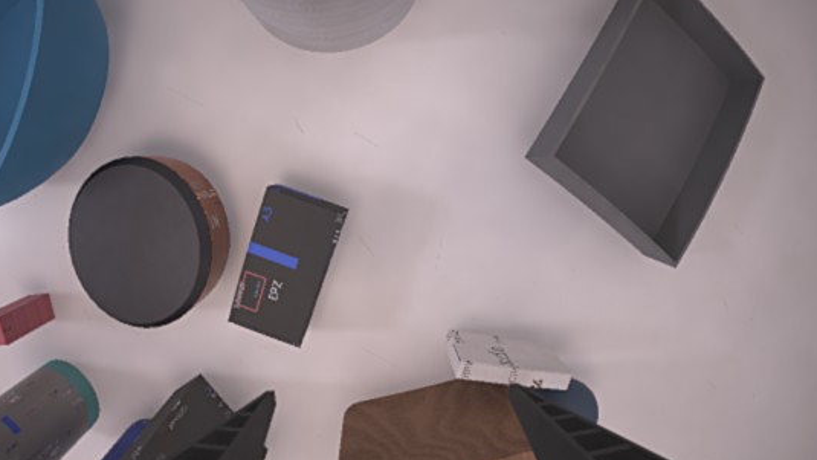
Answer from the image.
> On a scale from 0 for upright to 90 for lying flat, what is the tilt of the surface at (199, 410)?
0 degrees.
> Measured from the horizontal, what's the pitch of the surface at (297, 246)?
0 degrees.
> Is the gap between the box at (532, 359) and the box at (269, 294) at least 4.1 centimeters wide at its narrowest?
Yes.
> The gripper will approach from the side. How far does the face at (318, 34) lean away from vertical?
0 degrees.
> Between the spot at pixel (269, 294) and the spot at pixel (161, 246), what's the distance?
5.6 centimeters.
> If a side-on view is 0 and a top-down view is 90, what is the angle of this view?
80 degrees.
